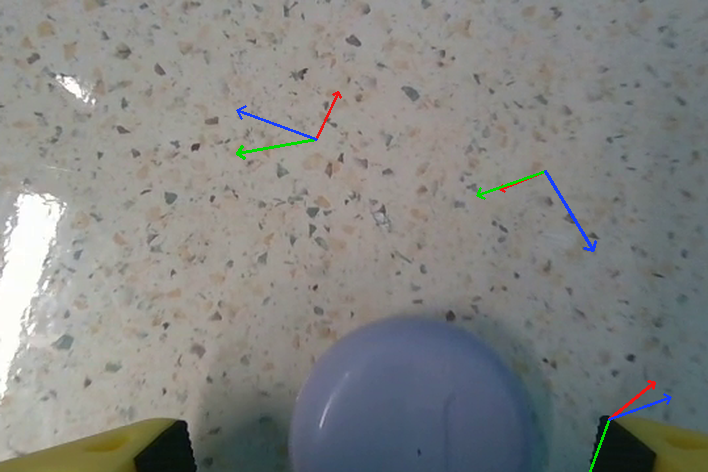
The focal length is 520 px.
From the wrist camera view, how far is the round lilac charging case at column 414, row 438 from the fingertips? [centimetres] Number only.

0.8

